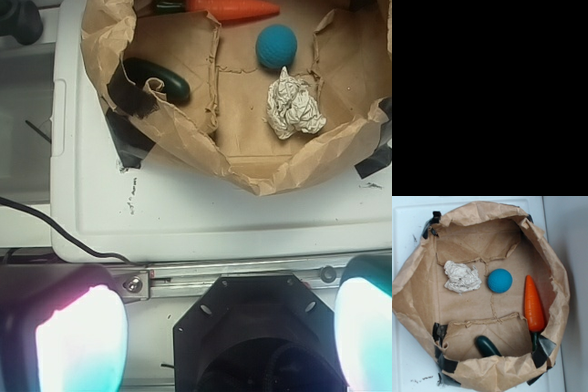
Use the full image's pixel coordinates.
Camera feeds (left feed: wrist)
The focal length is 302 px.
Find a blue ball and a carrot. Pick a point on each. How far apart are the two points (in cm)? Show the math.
Blue ball: at (277, 44), depth ≈ 27.5 cm
Carrot: at (230, 6), depth ≈ 29.5 cm
Gap across the image ≈ 6.5 cm
Depth gap = 29.5 − 27.5 = 2.0 cm
Straight-line distance = √(gap across the image² + depth gap²) = √(6.5² + 2.0²) = 6.8 cm
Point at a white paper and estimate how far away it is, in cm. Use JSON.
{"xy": [293, 106], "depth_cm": 26.7}
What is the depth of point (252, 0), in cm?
29.9
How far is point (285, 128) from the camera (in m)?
0.27
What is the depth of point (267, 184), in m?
0.17
